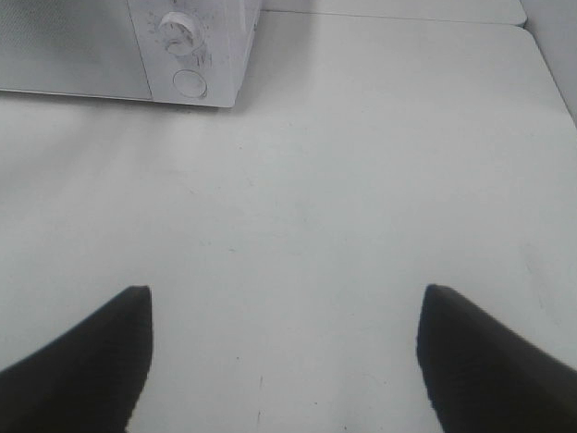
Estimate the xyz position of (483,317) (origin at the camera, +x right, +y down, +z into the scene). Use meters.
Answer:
(0.042, 0.022, 0.101)

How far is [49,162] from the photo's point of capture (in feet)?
1.583

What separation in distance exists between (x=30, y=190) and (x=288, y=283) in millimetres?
274

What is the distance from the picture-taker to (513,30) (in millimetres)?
667

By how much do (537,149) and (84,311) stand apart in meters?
0.487

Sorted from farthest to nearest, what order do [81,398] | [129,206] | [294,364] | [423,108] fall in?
[423,108] → [129,206] → [294,364] → [81,398]

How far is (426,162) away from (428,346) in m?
0.409

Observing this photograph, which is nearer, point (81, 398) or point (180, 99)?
point (81, 398)

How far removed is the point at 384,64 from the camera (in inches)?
23.84

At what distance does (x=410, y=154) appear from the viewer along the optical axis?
19.83 inches

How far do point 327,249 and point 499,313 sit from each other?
152mm

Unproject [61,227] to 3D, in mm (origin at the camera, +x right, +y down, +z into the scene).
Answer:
(-211, 10, 433)

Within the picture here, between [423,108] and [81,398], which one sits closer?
[81,398]

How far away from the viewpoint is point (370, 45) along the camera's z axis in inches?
24.79

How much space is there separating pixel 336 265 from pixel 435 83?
306 millimetres

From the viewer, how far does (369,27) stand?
0.658m

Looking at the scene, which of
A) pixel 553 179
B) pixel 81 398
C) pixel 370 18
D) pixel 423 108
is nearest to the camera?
pixel 81 398

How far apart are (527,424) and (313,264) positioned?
34.0 centimetres

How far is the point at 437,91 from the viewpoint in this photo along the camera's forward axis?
0.575 m

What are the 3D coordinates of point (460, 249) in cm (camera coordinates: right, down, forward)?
(15.9, 3.0, 43.0)

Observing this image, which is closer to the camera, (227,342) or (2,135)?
(227,342)

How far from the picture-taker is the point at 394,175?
1.591 feet

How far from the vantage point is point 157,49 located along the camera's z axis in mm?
463
